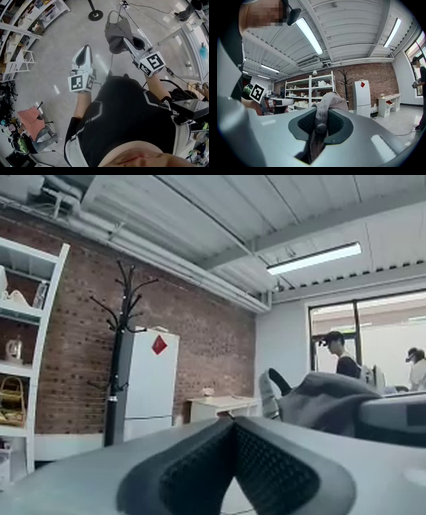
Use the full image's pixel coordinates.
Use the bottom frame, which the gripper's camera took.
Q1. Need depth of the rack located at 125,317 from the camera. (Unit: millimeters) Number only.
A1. 1007

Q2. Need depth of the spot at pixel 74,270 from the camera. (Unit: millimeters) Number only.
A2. 1756

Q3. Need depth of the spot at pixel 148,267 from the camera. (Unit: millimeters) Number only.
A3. 2425

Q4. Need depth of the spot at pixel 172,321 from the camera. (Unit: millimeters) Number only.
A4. 2701

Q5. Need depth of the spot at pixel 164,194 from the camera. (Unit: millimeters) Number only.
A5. 1640

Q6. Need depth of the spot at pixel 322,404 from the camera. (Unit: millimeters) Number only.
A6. 209

